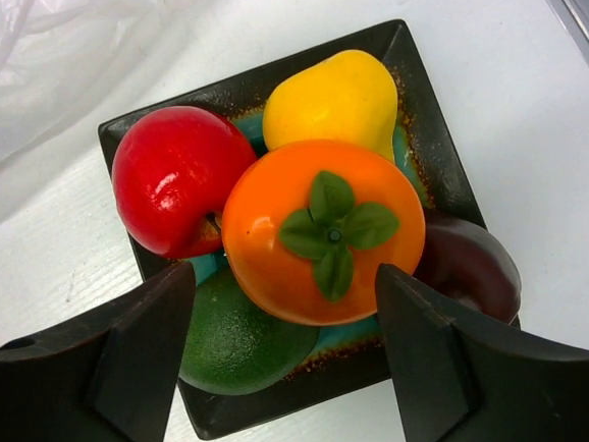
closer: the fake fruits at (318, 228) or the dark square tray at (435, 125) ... fake fruits
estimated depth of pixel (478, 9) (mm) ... 274
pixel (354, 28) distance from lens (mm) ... 271
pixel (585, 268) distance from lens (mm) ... 267
